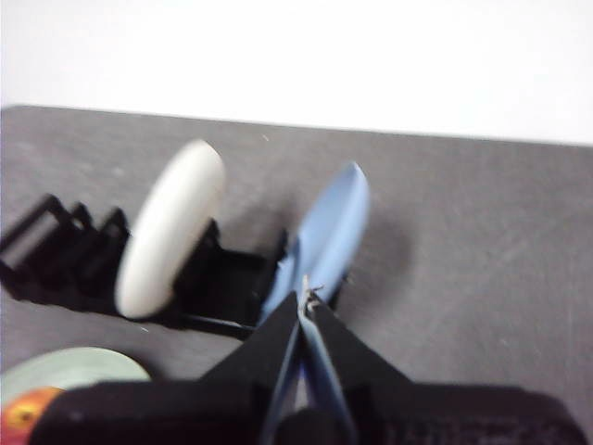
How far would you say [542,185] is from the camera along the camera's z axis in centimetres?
61.3

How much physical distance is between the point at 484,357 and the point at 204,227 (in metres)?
0.322

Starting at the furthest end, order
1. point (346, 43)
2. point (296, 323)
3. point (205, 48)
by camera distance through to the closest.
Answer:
point (205, 48), point (346, 43), point (296, 323)

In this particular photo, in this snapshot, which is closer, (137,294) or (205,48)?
(137,294)

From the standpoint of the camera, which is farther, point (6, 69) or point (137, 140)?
point (6, 69)

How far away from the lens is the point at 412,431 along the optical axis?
0.053 m

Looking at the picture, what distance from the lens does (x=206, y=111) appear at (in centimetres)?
83.8

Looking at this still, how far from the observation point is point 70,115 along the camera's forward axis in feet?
2.904

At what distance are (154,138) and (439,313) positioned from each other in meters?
0.603

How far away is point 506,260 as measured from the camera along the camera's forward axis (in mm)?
516

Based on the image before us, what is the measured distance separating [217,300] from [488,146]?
51.1 cm

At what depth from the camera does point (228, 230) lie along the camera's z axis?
59.5 centimetres

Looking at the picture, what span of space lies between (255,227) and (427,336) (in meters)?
0.275

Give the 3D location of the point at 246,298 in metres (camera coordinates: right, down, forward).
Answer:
(-0.068, 0.091, 0.490)

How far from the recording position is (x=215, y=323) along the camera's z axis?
0.454 metres

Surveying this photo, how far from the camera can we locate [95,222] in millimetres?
626

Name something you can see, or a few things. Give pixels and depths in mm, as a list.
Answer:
- rack (55, 250): 514 mm
- green plate (65, 367): 433 mm

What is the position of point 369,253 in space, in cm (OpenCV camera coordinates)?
(8.5, 4.2, 54.0)
